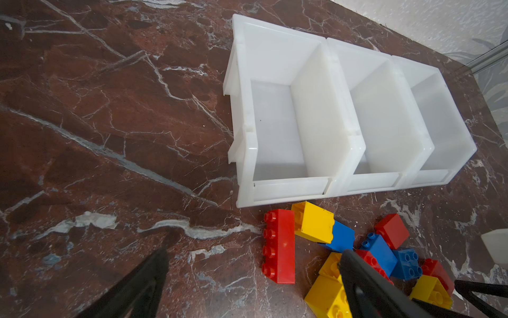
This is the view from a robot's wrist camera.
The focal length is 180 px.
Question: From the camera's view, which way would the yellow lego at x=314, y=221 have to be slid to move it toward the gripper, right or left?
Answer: left

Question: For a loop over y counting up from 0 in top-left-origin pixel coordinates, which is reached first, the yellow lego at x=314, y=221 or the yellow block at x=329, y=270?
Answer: the yellow lego

